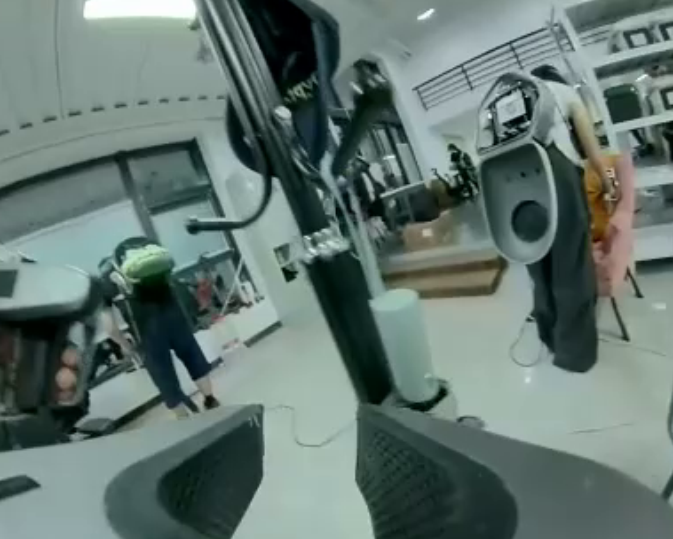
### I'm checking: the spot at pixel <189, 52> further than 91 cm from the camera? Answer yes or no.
yes

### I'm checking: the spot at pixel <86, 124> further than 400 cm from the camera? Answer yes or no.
no

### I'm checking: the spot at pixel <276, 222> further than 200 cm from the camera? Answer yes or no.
yes

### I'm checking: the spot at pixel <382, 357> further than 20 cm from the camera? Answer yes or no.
yes

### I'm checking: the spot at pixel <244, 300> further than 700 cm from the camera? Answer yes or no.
no

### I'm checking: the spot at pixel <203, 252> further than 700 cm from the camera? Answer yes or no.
no

